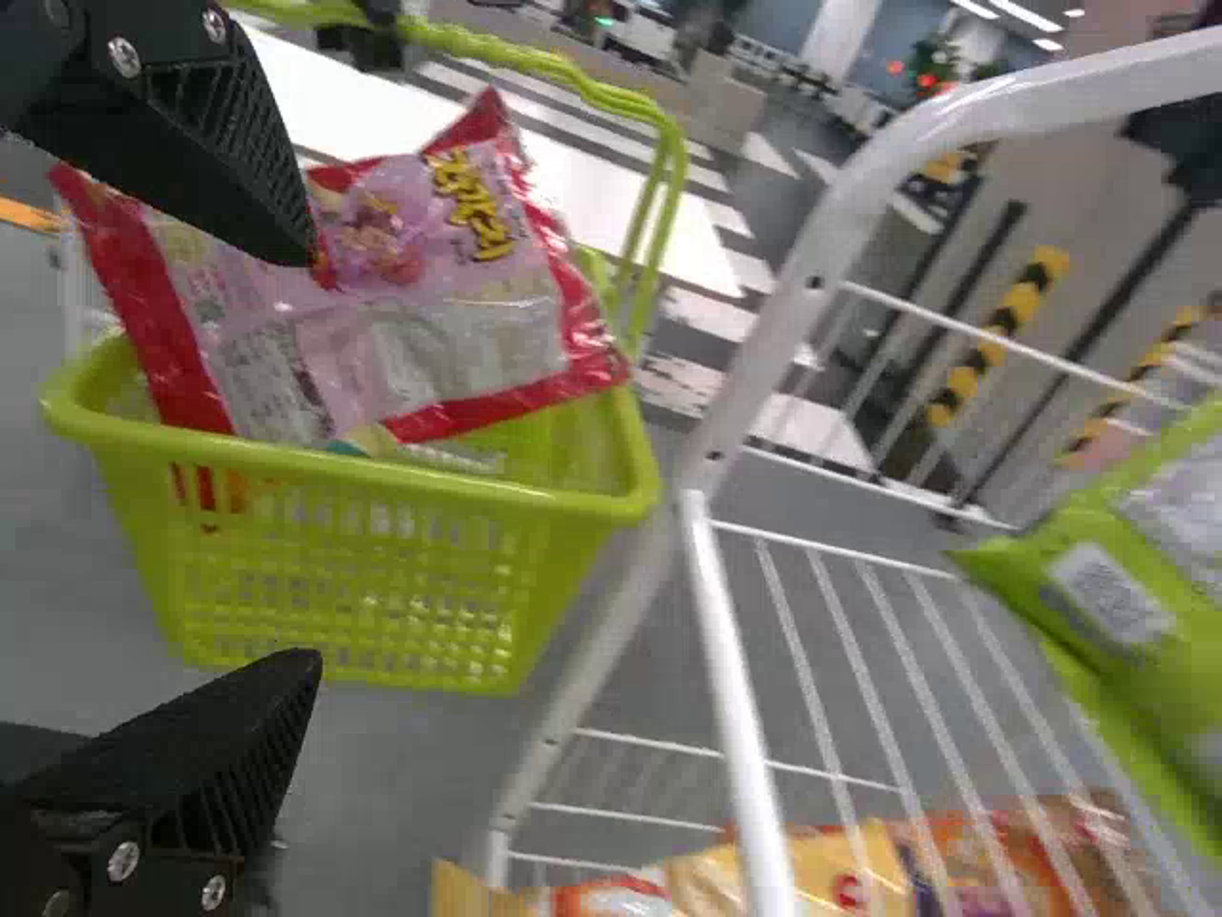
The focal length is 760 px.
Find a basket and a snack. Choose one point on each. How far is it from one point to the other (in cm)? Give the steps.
Basket: pixel (430, 572), depth ≈ 35.7 cm
Snack: pixel (443, 316), depth ≈ 34.9 cm
Difference across the image ≈ 12.0 cm
Depth difference = 35.7 - 34.9 = 0.8 cm
Distance = sqrt(difference across the image^2 + depth difference^2) = sqrt(12.0^2 + 0.8^2) = 12.0 cm
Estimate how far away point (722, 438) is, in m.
0.288
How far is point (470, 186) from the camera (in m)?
0.358
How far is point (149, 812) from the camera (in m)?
0.090
